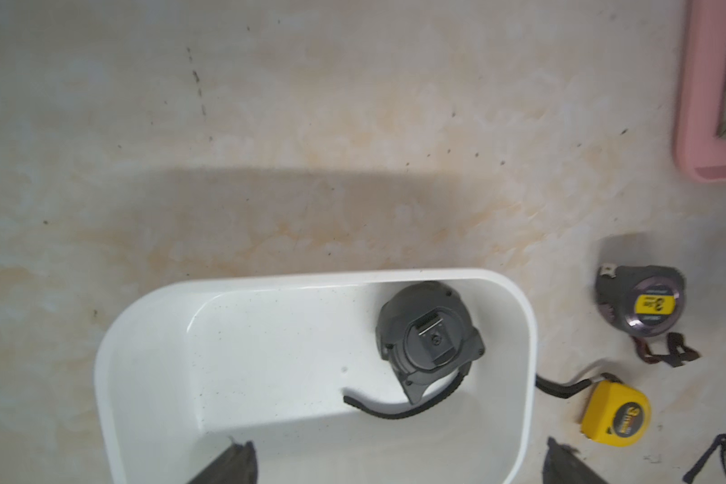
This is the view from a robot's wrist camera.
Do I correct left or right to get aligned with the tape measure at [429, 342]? right
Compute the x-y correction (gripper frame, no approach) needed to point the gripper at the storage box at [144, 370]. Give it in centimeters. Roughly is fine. left by 13 centimeters, down by 3 centimeters
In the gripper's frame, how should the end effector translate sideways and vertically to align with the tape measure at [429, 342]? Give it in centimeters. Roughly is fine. right by 3 centimeters, down by 4 centimeters
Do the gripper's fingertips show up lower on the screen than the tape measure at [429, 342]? yes
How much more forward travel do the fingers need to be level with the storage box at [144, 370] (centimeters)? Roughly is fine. 7 centimeters
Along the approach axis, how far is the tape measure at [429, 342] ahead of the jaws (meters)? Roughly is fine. 0.10 meters
